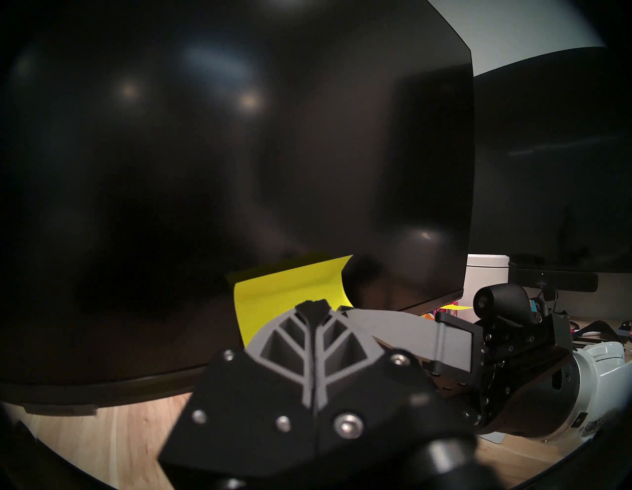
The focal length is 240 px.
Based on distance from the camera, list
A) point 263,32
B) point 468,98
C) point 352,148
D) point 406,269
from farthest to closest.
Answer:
point 468,98
point 406,269
point 352,148
point 263,32

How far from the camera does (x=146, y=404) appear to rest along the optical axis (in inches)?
14.13

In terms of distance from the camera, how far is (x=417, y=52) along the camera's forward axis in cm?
20.4

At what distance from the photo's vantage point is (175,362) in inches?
4.29

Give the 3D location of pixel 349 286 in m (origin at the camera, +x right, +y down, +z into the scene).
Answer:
(0.026, 0.032, 0.177)

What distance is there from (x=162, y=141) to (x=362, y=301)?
0.17 m

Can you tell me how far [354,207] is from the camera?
173 millimetres

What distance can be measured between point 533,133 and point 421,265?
1.12 meters

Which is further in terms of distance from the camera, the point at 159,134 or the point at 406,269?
the point at 406,269

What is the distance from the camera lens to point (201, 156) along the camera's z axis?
0.359 ft

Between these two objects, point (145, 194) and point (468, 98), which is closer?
point (145, 194)

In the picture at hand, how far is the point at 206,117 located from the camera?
108 mm

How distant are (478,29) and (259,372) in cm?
187.1

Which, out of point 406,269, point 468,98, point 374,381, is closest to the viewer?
point 374,381

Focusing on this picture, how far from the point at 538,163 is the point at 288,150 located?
1.20m

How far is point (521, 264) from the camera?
0.91m

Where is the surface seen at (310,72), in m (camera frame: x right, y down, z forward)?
(-0.002, -0.107, 0.140)

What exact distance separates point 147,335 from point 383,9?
293 mm

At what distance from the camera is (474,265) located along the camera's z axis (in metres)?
0.71

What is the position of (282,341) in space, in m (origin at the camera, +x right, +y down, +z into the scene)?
(-0.012, 0.037, 0.089)

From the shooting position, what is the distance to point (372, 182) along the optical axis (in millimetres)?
182

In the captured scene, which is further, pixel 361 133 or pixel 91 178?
pixel 361 133

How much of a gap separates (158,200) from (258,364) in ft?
0.27
